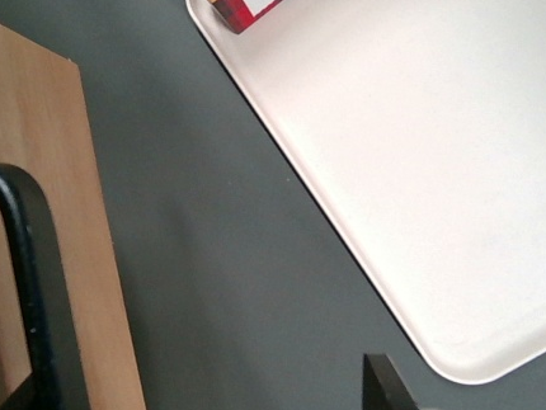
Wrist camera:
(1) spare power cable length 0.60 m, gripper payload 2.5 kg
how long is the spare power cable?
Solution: The spare power cable is 0.60 m long.
(2) I'm checking: point x=253, y=230 further than 90 cm from the camera?
Solution: no
(3) Range to point x=119, y=85? [centimeters] Digits only.
Solution: 40.6
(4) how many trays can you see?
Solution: There is one tray.
(5) how far away is the beige tray near x=467, y=130 from the camera in this shot
[centimeters] Digits only.
Solution: 36.0
(6) Estimate the true distance between the beige tray near x=467, y=130 and point x=356, y=197. [centimeters] Digits only.
Solution: 9.3
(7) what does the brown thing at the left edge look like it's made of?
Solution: It looks like it's made of wood.
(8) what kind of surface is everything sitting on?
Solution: It's a plain dark grey surface.
